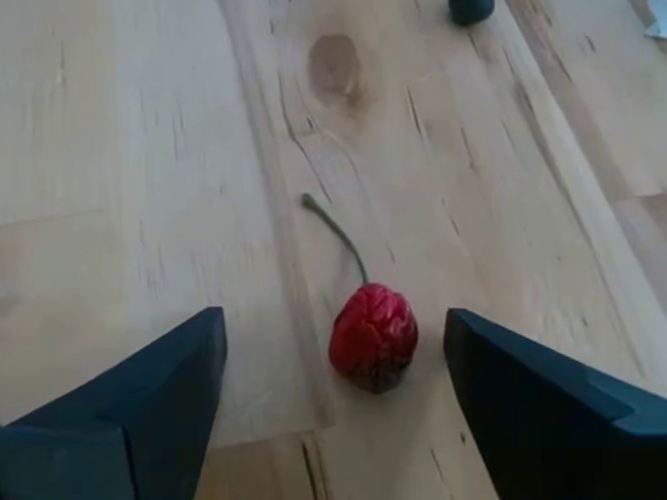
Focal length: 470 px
What is the distance between the camera and the surface at (357,136)? Give it in centimetres. 12.5 cm.
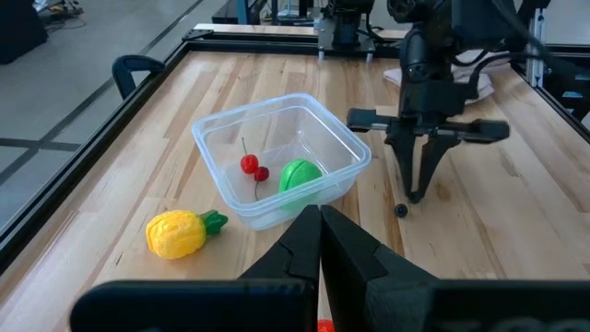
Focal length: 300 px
What is the distance between the camera and the surface at (80,243)? Give it in centimetres. 32.1 cm.
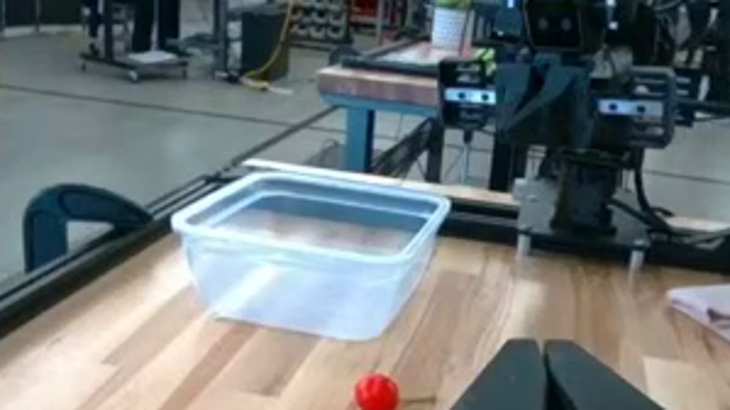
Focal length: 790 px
What is the distance between the camera and the surface at (172,76)? Give it in centimetres. 593.2 cm.
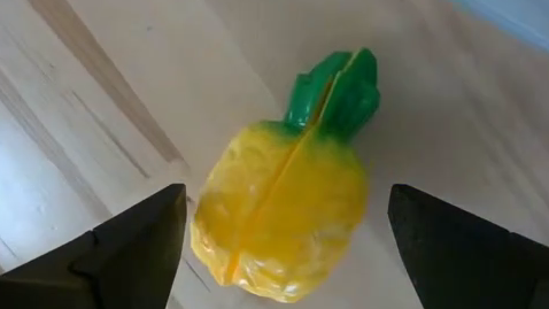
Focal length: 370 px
What is the distance between the camera and the surface at (348,129)? Give it in centimetres. 11.1 cm.
